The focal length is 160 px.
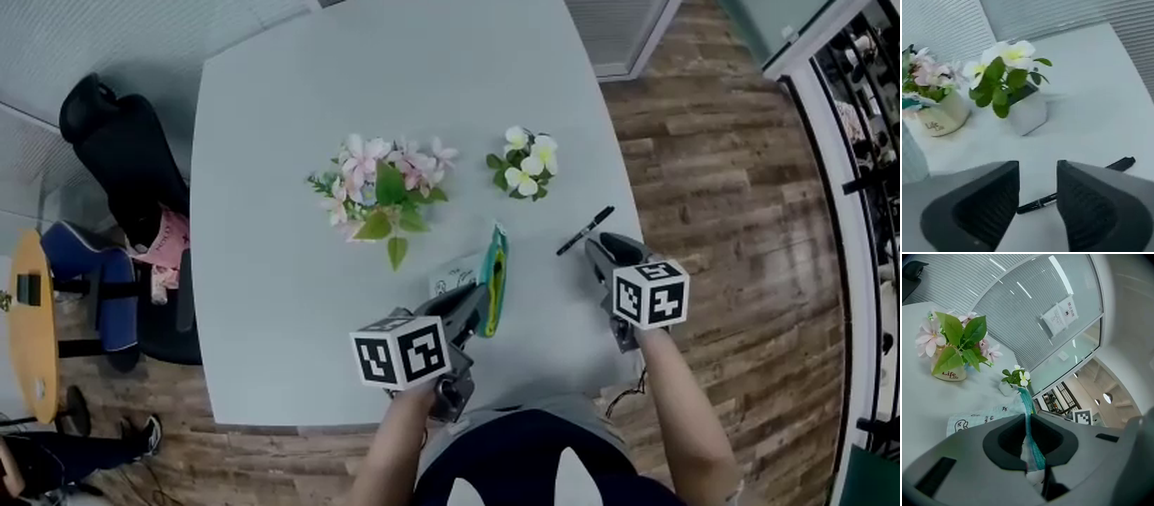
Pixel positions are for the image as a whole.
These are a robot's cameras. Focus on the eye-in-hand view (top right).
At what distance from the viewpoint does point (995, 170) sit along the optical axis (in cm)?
10.1

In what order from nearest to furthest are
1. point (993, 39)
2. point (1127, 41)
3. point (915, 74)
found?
point (915, 74) < point (1127, 41) < point (993, 39)

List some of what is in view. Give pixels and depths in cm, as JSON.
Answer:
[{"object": "pen", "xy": [1118, 163], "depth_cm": 17.3}]

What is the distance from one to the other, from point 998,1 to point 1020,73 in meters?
0.733

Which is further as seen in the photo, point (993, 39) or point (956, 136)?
point (993, 39)

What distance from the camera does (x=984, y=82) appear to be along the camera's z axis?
0.194 metres

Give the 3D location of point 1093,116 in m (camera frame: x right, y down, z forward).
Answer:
(0.104, -0.012, 0.248)

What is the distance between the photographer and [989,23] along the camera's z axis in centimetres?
75.0

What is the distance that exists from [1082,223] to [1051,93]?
28.4 cm

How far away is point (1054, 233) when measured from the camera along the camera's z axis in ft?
0.523

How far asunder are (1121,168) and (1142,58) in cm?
78.3

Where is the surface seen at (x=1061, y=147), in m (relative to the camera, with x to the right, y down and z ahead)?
(0.047, 0.031, 0.234)

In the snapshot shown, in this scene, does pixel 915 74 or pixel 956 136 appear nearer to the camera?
pixel 915 74

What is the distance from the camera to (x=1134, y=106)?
0.224 m

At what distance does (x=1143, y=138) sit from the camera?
0.184 meters

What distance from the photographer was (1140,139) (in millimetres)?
186

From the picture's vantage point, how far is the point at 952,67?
298 millimetres

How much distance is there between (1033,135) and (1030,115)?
0.124ft
